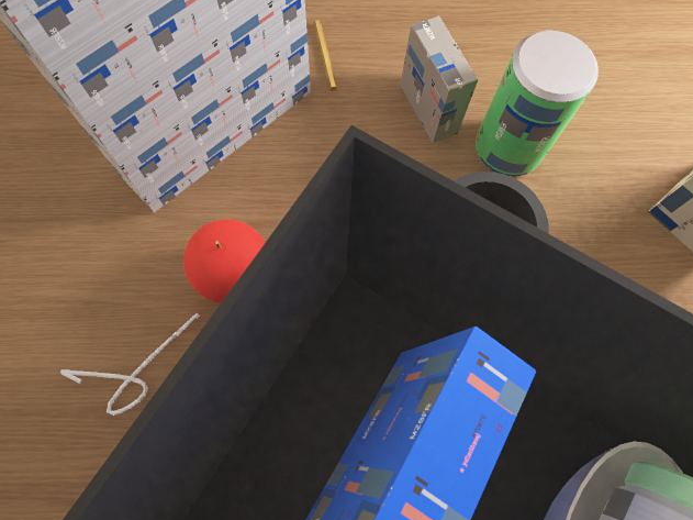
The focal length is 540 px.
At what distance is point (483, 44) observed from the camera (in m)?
0.570

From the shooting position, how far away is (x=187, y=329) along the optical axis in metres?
0.460

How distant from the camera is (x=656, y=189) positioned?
0.516 metres

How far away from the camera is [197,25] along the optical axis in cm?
37.3

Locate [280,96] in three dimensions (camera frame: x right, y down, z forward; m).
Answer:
(-0.061, -0.152, 0.509)

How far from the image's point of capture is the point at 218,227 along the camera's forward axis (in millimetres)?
429

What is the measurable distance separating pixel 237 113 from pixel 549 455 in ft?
1.267

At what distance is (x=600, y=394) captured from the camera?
1.233ft

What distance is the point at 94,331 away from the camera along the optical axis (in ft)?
1.502

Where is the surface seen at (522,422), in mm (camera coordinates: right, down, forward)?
(143, 132, 437)

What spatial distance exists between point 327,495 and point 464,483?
0.082m

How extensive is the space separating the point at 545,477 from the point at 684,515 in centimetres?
16.8

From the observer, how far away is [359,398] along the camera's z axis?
0.441 m

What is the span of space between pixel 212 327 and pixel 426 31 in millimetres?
349

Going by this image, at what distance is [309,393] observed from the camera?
1.448 ft

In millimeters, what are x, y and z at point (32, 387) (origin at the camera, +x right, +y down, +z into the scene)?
(-255, 104, 441)
